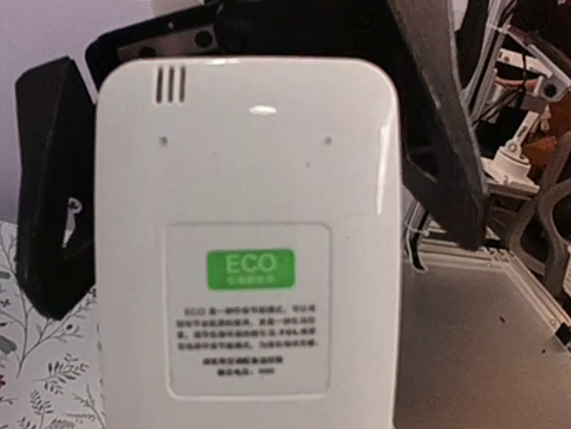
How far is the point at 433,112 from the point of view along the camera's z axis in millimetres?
94

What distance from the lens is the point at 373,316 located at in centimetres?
8.2

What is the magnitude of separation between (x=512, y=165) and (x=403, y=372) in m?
0.924

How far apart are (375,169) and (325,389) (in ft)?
0.132

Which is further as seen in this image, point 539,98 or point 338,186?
point 539,98

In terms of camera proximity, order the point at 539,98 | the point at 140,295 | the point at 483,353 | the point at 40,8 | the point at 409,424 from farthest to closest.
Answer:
the point at 539,98, the point at 483,353, the point at 40,8, the point at 409,424, the point at 140,295

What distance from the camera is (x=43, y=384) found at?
36.8 centimetres

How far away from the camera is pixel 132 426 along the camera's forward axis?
0.257 ft

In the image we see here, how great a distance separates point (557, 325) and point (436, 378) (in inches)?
12.77

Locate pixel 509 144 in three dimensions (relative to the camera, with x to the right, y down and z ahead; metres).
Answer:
(0.641, -0.198, 1.239)

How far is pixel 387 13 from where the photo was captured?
114 millimetres

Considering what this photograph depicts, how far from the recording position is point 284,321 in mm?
80

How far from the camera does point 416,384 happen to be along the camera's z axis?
50.1cm

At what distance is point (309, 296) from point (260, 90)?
0.120 ft

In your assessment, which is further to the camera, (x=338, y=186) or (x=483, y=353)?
(x=483, y=353)

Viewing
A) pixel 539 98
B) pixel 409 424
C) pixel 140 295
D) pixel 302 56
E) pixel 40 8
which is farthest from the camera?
pixel 539 98

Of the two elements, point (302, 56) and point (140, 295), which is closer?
point (140, 295)

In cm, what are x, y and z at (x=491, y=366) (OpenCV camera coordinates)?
(27.4, 19.7, 56.2)

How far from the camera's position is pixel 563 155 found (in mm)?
1452

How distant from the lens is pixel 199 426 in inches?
3.12

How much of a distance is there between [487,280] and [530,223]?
3.456 feet

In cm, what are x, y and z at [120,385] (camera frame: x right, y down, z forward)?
(-3.0, 3.1, 7.8)
